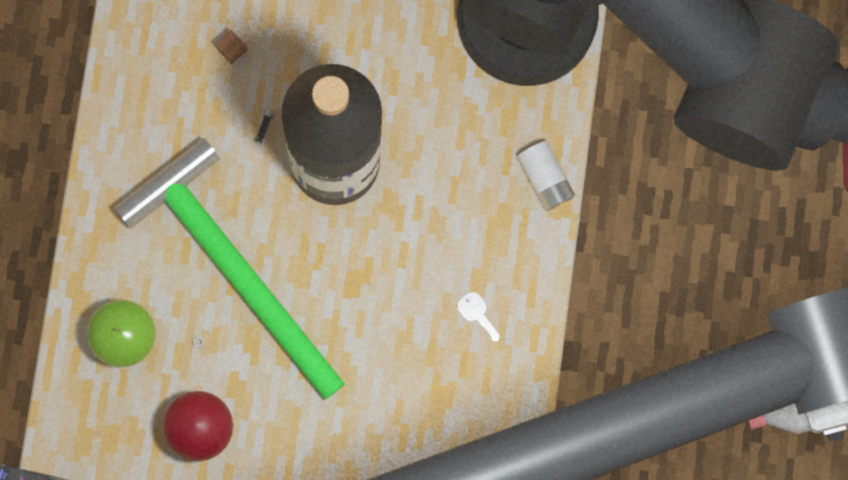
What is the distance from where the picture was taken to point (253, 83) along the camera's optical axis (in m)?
2.052

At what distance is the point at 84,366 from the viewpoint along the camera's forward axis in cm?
200.7

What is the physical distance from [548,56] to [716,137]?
0.975 feet

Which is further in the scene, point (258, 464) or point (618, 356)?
point (618, 356)

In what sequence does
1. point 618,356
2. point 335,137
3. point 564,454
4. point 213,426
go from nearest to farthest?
point 564,454
point 335,137
point 213,426
point 618,356

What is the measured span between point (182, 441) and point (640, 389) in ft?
1.848

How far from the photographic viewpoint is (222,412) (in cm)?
195.2

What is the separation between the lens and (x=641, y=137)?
2.983m

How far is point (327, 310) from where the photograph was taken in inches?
79.60

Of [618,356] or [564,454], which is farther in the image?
[618,356]

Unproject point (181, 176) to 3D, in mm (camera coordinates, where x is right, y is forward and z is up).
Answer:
(-234, 2011, 61)

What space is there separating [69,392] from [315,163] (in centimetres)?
37.2

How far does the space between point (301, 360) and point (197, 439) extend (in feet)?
0.422

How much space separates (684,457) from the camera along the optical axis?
9.578ft

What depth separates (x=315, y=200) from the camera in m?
2.034

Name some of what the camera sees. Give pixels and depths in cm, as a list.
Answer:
- ball (197, 426): 193.6 cm
- cube (231, 47): 203.4 cm

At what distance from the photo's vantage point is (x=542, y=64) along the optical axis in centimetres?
202.7

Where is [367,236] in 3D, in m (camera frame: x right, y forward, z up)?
(-0.055, 2.033, 0.003)
